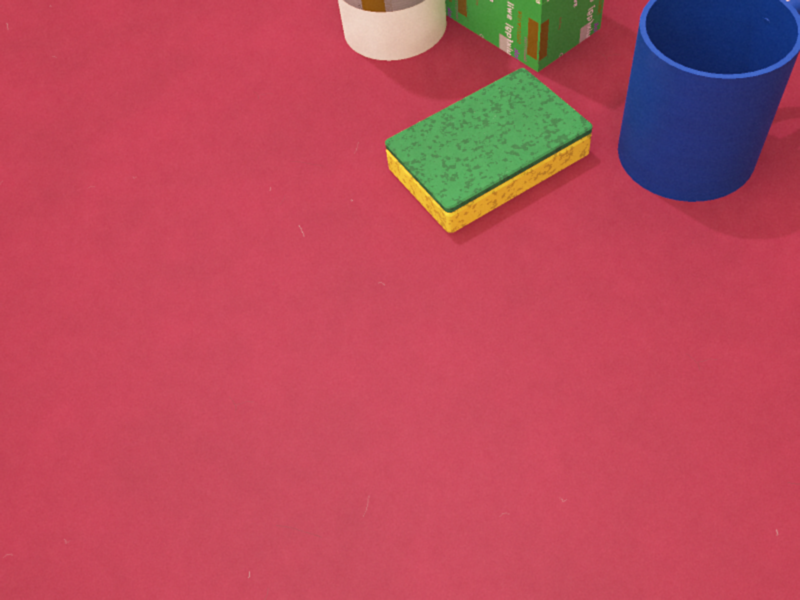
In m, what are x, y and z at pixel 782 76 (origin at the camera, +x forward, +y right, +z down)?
(0.407, 0.195, -0.114)

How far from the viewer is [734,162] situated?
44.9 centimetres

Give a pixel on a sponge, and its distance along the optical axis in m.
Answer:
(488, 148), 0.480 m

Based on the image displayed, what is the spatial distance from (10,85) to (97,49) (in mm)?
69

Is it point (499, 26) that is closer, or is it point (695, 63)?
point (695, 63)

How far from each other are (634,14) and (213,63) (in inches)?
12.08

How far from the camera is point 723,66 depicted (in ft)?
1.58

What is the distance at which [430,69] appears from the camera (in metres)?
0.56

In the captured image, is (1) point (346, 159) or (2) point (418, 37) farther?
(2) point (418, 37)

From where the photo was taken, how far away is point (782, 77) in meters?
0.41

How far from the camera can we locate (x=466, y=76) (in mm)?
554

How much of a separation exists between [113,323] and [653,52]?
33.3 cm

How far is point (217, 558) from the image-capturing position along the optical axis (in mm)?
381

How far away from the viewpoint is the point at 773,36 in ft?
1.45

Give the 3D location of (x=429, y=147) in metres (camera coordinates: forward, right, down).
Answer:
(0.485, 0.018, -0.092)

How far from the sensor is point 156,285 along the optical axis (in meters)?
0.48

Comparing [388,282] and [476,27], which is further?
[476,27]

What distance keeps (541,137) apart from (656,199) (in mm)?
78
